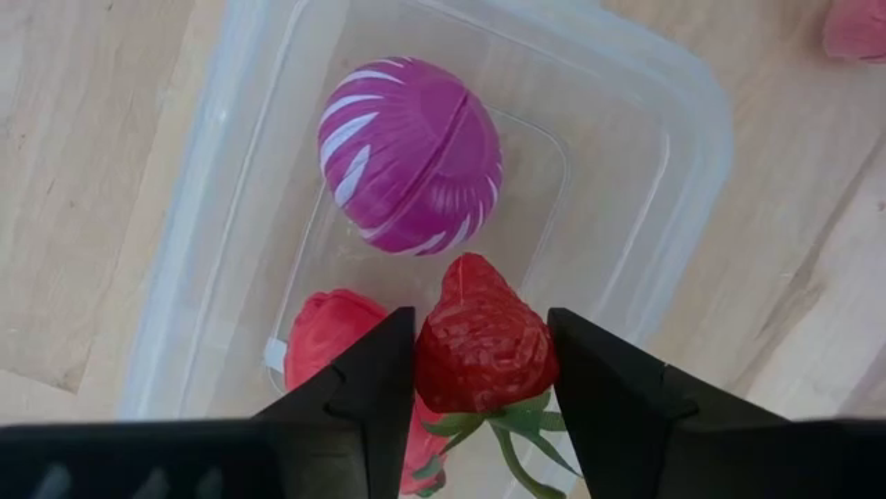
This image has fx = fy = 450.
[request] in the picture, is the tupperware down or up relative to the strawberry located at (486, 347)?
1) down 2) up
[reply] 2
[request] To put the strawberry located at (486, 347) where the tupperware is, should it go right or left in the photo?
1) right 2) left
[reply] 1
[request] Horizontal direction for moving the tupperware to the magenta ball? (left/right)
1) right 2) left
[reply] 2
